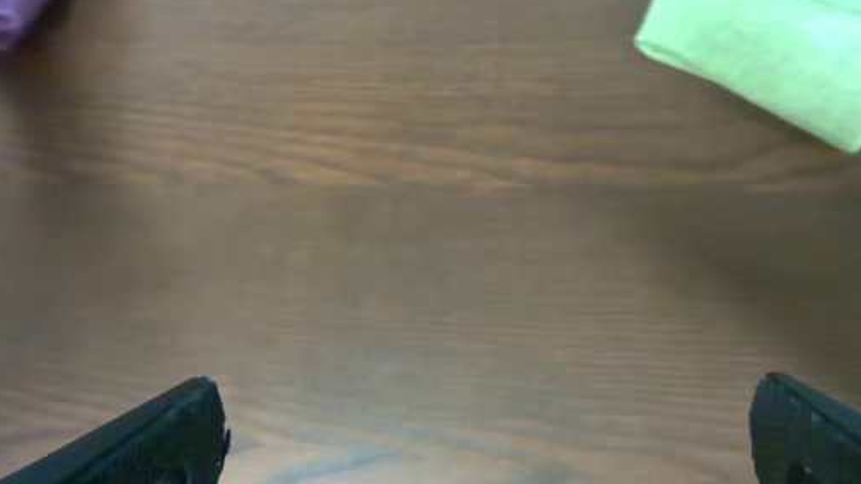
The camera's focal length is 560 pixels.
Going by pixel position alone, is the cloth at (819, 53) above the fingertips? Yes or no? yes
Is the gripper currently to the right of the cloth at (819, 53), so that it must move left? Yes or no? no
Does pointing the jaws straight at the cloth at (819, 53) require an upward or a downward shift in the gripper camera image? up
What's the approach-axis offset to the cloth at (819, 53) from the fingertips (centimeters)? 32.4 centimetres
